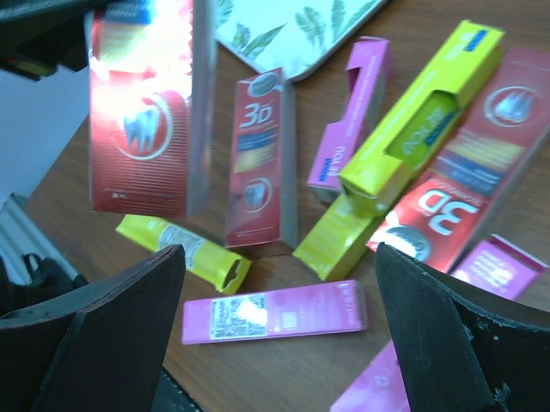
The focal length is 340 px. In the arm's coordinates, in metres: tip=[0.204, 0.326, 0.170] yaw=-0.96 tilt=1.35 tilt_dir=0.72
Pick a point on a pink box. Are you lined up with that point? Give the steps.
Pink box: pixel (327, 308)
Where the gripper would land if lowered straight down: (349, 301)
Offset right in the image ~ -0.017 m
Offset up in the image ~ -0.004 m
Image right, in the arm's axes = (cos(yaw), sin(yaw)) = (cos(-0.96), sin(-0.96)) = (0.574, -0.819)
Image up, in the arm's axes = (-sin(yaw), cos(yaw)) = (0.819, 0.574)
Move = offset right * image right + offset up * image up = -0.017 * (0.574, -0.819) + (-0.004) * (0.819, 0.574) = (-0.013, 0.012) m
Target = tip + move = (0.204, 0.326) + (-0.013, 0.012) = (0.191, 0.338) m
Distance to move = sqrt((-0.013)**2 + 0.012**2) = 0.018 m
Lined up (within 0.02 m)? 0.018 < 0.02, so yes
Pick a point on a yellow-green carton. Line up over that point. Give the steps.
Yellow-green carton: pixel (398, 149)
Where the gripper would land if lowered straight down: (349, 301)
Offset right in the image ~ 0.054 m
Offset up in the image ~ 0.094 m
Image right, in the arm's axes = (cos(yaw), sin(yaw)) = (cos(-0.96), sin(-0.96)) = (0.574, -0.819)
Image up, in the arm's axes = (-sin(yaw), cos(yaw)) = (0.819, 0.574)
Move = offset right * image right + offset up * image up = 0.054 * (0.574, -0.819) + 0.094 * (0.819, 0.574) = (0.108, 0.010) m
Target = tip + move = (0.204, 0.326) + (0.108, 0.010) = (0.312, 0.336) m
Distance to move = sqrt(0.108**2 + 0.010**2) = 0.108 m
Lined up to begin with (within 0.02 m)? 0.108 >= 0.02, so no
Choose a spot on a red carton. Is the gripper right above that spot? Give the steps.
Red carton: pixel (432, 223)
Where the gripper would land if lowered straight down: (349, 301)
Offset right in the image ~ 0.066 m
Offset up in the image ~ 0.048 m
Image right, in the arm's axes = (cos(yaw), sin(yaw)) = (cos(-0.96), sin(-0.96)) = (0.574, -0.819)
Image up, in the arm's axes = (-sin(yaw), cos(yaw)) = (0.819, 0.574)
Move = offset right * image right + offset up * image up = 0.066 * (0.574, -0.819) + 0.048 * (0.819, 0.574) = (0.077, -0.027) m
Target = tip + move = (0.204, 0.326) + (0.077, -0.027) = (0.281, 0.299) m
Distance to move = sqrt(0.077**2 + (-0.027)**2) = 0.082 m
Lined up (within 0.02 m)? 0.082 >= 0.02, so no
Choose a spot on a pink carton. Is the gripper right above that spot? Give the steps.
Pink carton: pixel (367, 70)
Where the gripper would land if lowered straight down: (349, 301)
Offset right in the image ~ 0.038 m
Offset up in the image ~ 0.206 m
Image right, in the arm's axes = (cos(yaw), sin(yaw)) = (cos(-0.96), sin(-0.96)) = (0.574, -0.819)
Image up, in the arm's axes = (-sin(yaw), cos(yaw)) = (0.819, 0.574)
Move = offset right * image right + offset up * image up = 0.038 * (0.574, -0.819) + 0.206 * (0.819, 0.574) = (0.191, 0.087) m
Target = tip + move = (0.204, 0.326) + (0.191, 0.087) = (0.395, 0.413) m
Distance to move = sqrt(0.191**2 + 0.087**2) = 0.210 m
Lined up (within 0.02 m)? 0.210 >= 0.02, so no
